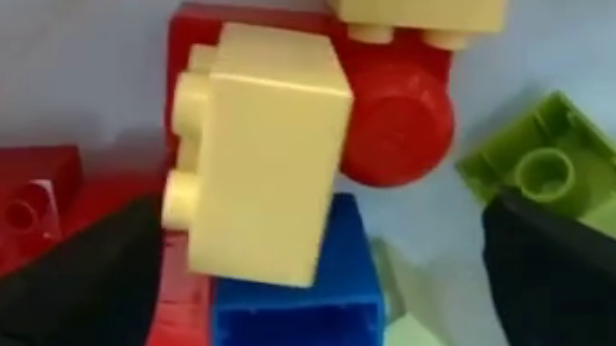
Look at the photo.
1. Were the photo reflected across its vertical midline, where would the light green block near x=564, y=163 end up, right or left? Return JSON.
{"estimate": "left"}
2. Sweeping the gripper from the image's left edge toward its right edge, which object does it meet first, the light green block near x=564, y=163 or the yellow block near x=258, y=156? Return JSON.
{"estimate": "the yellow block"}
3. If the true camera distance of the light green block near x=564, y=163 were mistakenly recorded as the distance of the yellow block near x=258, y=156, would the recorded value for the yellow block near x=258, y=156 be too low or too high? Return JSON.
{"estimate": "too high"}
